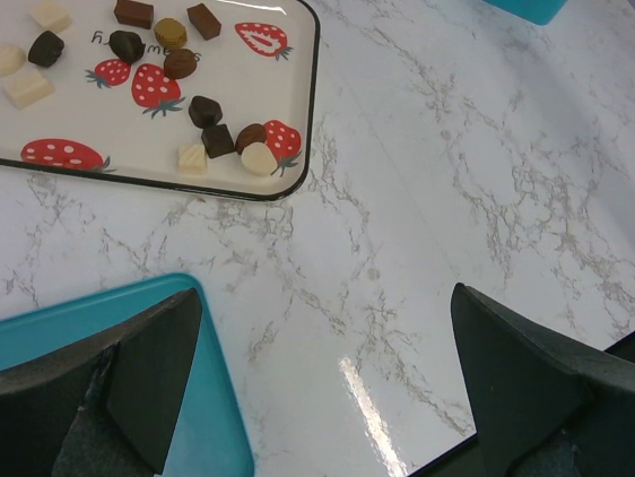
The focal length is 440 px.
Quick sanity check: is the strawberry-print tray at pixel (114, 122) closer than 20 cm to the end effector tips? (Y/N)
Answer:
N
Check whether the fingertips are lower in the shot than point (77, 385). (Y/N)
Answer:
N.
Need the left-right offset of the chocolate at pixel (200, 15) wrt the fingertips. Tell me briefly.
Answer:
That's 13.2 cm to the left.
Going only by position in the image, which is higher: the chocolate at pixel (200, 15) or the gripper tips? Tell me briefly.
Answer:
In the image, the chocolate at pixel (200, 15) appears higher than the gripper tips.
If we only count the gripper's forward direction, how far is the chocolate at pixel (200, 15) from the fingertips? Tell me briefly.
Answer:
Estimated 40.1 cm.
